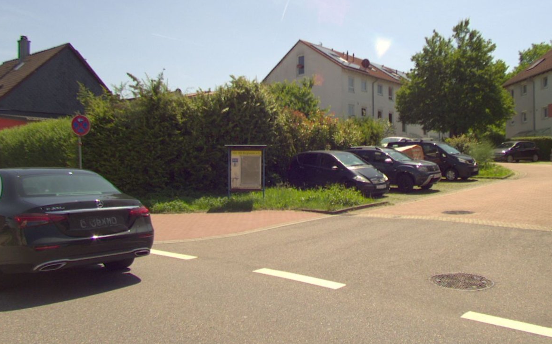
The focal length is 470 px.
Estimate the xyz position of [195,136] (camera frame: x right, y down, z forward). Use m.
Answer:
(-2.58, -1.10, 15.26)

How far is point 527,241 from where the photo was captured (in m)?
7.92

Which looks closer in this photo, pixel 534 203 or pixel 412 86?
pixel 534 203

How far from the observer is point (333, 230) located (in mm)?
9803

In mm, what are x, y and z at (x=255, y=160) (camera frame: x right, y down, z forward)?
(-608, -341, 13982)

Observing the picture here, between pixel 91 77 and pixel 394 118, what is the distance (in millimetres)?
32390

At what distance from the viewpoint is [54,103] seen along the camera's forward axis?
3135 centimetres

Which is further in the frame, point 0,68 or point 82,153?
point 0,68

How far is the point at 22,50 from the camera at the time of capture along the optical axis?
3483cm

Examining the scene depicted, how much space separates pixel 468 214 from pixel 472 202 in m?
2.48

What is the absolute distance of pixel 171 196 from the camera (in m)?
14.9

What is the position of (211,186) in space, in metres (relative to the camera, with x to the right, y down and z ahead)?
(-2.18, 0.47, 16.28)

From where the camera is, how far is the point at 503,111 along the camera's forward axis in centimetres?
3838

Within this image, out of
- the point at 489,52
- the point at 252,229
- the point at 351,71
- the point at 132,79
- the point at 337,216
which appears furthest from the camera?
the point at 351,71

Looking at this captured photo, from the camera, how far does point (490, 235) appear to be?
852 centimetres

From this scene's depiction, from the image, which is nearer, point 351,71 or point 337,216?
point 337,216

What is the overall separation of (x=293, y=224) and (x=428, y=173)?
7803 millimetres

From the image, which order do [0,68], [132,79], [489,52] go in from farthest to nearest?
[489,52] > [0,68] > [132,79]

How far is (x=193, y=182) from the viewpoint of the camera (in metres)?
15.8

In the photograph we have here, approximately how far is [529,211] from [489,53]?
3441 cm

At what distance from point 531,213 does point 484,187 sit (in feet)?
25.3

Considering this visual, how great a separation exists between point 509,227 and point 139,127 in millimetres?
10773

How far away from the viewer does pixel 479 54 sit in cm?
4065
